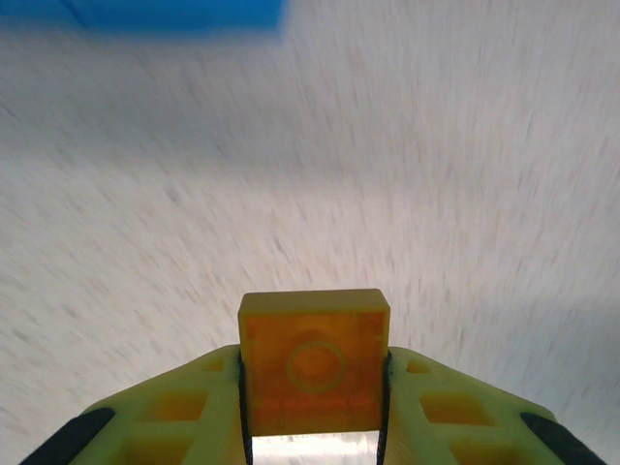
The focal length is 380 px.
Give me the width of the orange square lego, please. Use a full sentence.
Measured across, the orange square lego comes to 1.2 inches.

